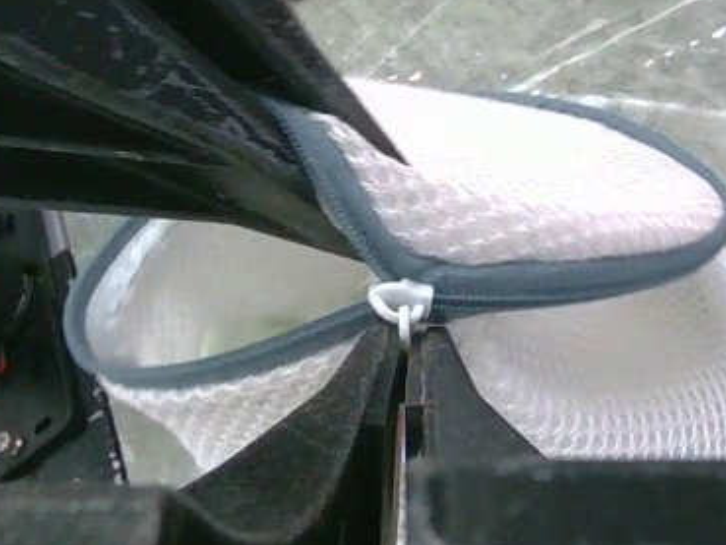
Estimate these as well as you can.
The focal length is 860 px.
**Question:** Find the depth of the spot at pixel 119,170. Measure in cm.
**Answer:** 15.7 centimeters

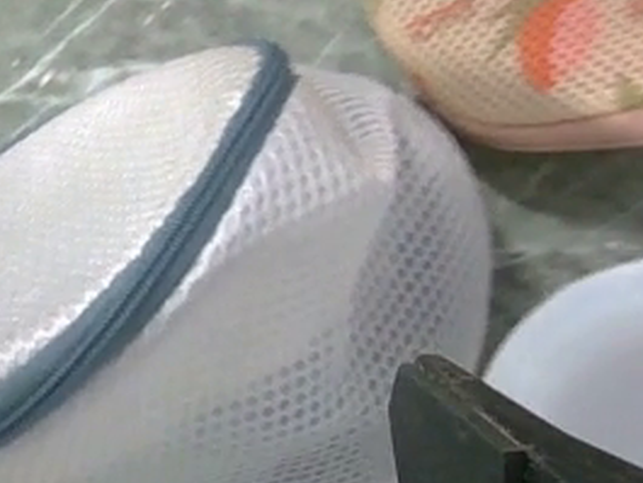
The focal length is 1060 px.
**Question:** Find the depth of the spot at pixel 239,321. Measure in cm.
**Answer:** 22.4 centimeters

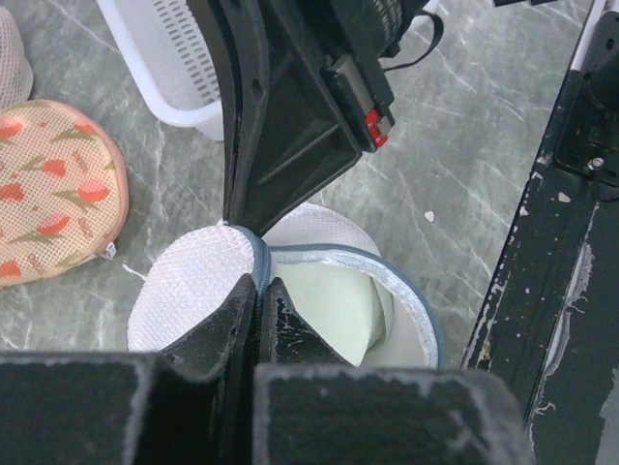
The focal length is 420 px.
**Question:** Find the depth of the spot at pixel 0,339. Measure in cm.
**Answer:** 36.7 centimeters

